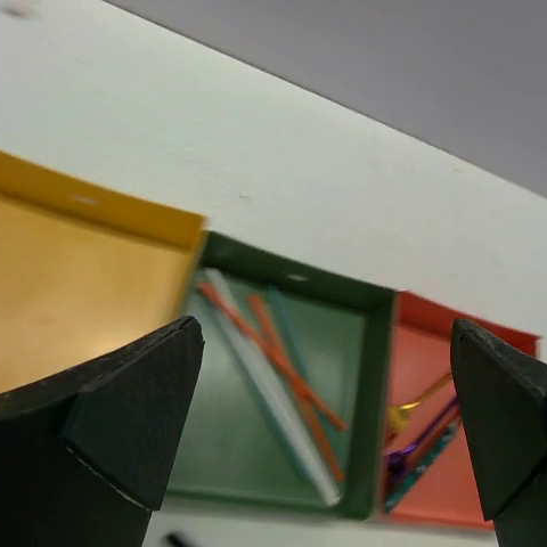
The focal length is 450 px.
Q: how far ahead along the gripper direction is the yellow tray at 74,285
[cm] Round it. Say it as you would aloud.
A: fourteen centimetres
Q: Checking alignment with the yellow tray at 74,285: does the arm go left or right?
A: left
